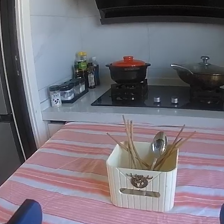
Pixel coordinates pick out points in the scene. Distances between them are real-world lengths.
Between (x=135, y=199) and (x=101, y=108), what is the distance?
24.89 inches

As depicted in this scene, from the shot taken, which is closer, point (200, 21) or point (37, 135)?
point (37, 135)

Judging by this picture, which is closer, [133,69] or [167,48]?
[133,69]

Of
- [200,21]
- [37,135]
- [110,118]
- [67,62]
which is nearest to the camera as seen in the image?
[110,118]

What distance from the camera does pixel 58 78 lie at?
4.117ft

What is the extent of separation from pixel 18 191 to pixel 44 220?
0.16 meters

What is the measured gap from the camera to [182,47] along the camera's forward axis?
1334 mm

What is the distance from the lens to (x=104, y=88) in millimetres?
1415

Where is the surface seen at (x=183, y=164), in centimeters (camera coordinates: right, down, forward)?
(22.6, 16.4, 65.0)

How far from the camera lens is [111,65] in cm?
119.5

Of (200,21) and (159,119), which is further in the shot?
(200,21)

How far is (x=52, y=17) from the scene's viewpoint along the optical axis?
114.0 cm

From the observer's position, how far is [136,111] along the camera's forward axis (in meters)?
0.98

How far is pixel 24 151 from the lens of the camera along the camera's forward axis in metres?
1.15

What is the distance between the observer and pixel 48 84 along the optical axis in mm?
1164

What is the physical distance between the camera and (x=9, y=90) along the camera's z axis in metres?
1.03

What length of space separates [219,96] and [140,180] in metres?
0.79

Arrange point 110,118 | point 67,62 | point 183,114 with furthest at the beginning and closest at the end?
point 67,62
point 110,118
point 183,114

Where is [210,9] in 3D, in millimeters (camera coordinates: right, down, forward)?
(561, -623, 1098)

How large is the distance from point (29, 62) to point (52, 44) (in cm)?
24.0

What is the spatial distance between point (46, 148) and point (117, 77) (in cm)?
57.9

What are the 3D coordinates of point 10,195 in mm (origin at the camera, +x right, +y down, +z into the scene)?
(-309, 240, 568)

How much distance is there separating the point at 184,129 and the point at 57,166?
0.54 metres
